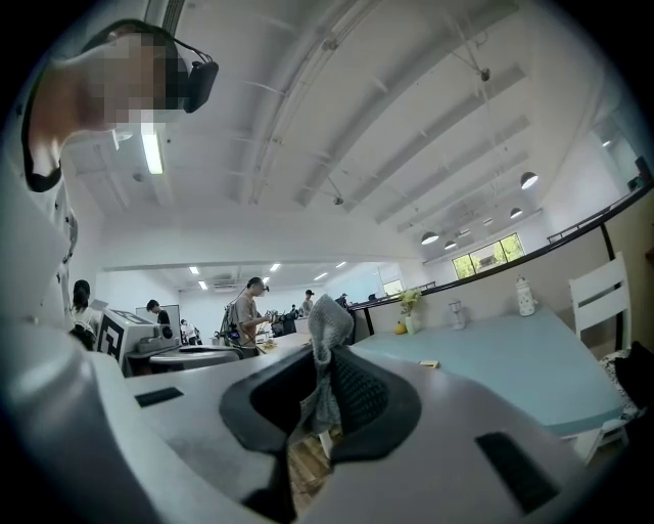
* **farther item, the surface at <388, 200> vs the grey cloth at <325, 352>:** the surface at <388, 200>
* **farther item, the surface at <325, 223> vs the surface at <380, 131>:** the surface at <325, 223>
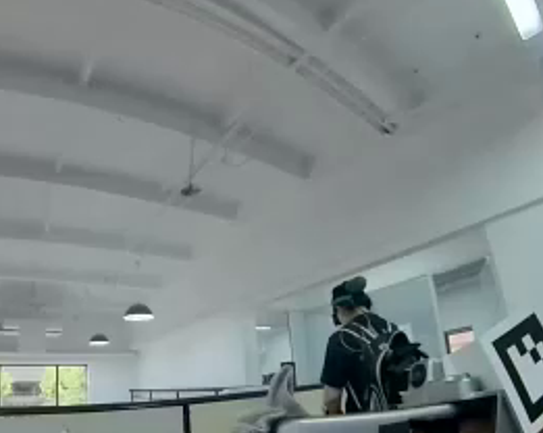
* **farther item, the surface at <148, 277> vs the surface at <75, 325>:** the surface at <148, 277>
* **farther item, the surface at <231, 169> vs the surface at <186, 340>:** the surface at <186, 340>
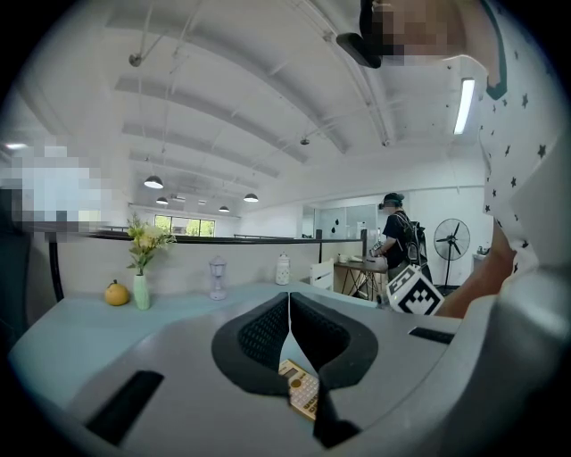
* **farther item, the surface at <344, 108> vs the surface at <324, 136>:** the surface at <324, 136>
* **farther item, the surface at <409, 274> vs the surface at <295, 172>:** the surface at <295, 172>
